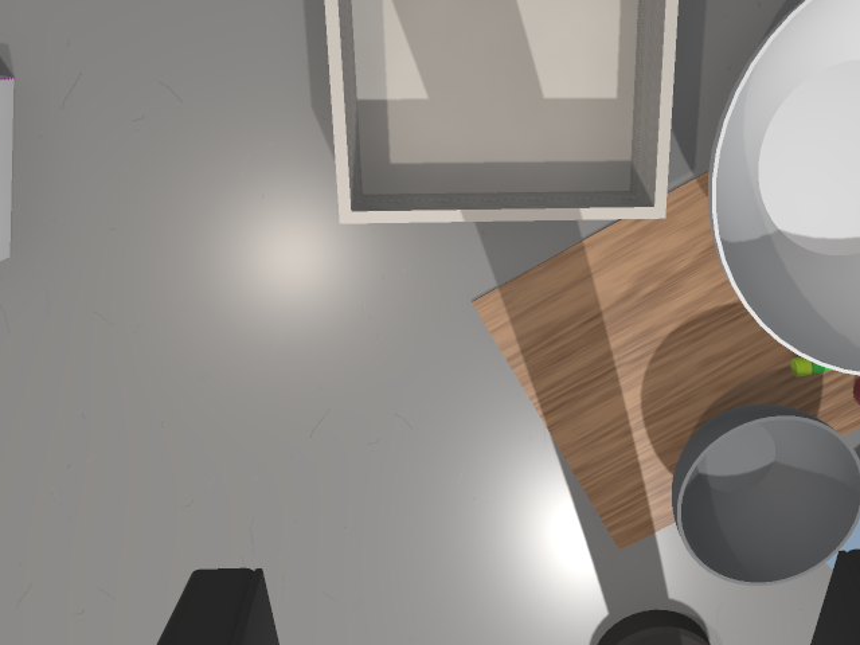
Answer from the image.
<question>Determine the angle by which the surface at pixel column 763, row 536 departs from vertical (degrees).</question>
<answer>Around 27°.</answer>
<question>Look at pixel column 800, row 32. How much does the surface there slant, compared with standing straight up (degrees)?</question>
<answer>Around 39°.</answer>
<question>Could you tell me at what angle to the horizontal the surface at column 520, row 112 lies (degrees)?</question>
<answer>Around 0°.</answer>
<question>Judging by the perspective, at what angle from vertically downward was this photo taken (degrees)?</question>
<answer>Around 18°.</answer>
